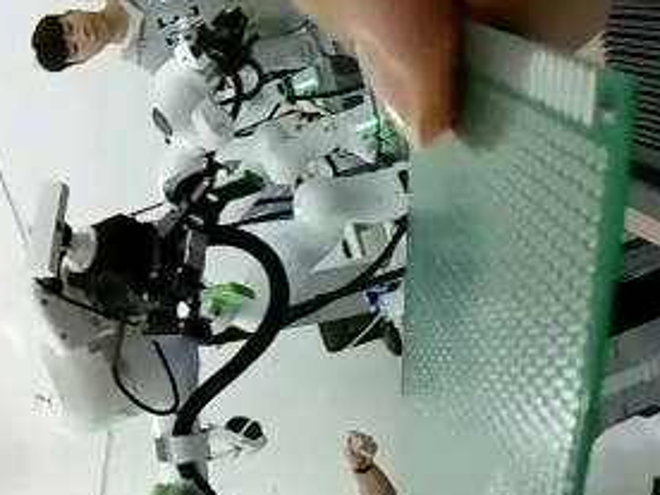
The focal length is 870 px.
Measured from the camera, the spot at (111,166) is 183 inches away.
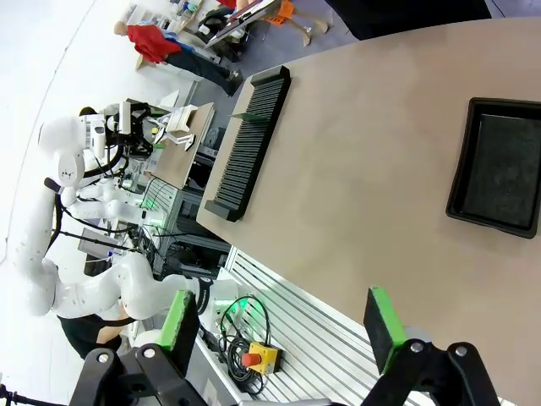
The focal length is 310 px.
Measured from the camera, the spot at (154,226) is 77 inches away.
